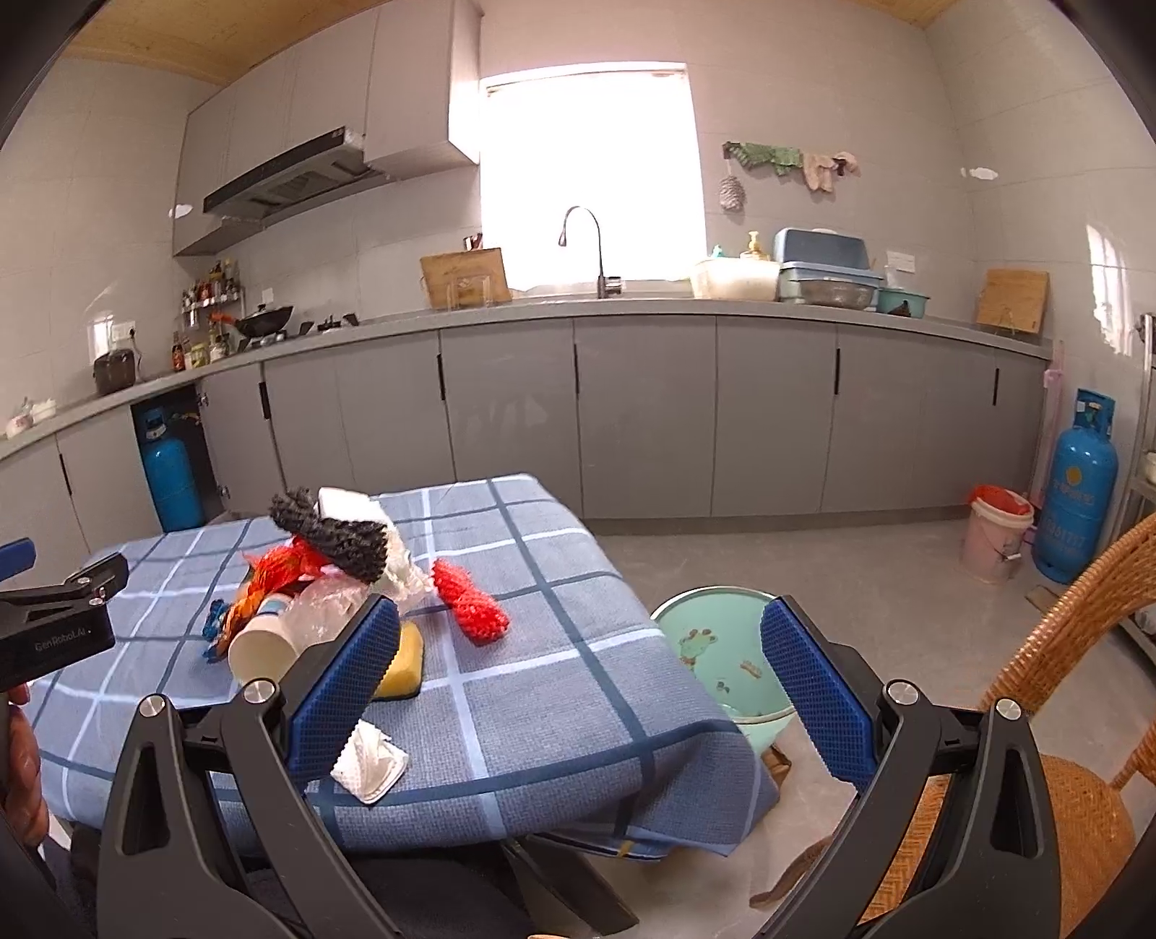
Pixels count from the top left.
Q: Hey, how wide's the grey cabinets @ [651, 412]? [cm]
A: Roughly 41.7 cm
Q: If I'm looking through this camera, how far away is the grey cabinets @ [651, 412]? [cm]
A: Roughly 133.7 cm
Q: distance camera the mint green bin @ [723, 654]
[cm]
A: Roughly 59.1 cm
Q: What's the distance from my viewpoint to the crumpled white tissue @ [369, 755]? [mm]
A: Roughly 211 mm
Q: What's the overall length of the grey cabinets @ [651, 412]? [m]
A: Roughly 0.630 m
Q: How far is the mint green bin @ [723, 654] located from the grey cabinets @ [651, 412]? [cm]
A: Roughly 87.2 cm
